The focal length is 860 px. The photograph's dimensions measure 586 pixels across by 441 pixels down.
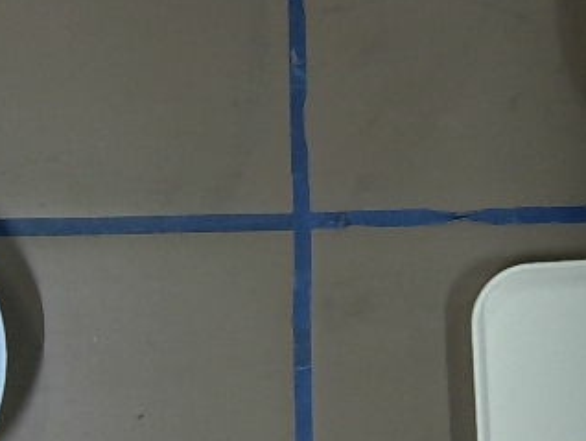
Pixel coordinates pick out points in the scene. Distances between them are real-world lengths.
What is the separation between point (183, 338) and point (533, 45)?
264 mm

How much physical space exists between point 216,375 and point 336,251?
99 mm

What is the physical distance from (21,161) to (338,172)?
0.180m

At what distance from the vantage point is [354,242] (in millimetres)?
495

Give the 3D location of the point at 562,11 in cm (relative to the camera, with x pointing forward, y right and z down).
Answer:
(49.2, 15.7, -12.1)

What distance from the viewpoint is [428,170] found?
0.494 meters

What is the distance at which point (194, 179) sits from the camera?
1.608ft

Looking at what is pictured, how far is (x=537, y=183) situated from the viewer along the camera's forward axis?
1.630 ft

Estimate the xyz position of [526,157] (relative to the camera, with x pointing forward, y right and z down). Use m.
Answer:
(0.496, 0.135, -0.036)

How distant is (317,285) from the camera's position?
1.625ft

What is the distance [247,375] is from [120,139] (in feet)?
0.504

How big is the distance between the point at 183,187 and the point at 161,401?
0.123 meters

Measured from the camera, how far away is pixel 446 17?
49.0 cm

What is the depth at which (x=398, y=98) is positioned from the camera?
491 millimetres

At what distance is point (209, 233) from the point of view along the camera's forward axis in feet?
1.614

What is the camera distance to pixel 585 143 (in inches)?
19.55

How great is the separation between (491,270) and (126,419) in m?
0.227

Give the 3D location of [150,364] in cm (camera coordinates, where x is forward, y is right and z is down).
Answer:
(49.5, -8.2, 8.2)
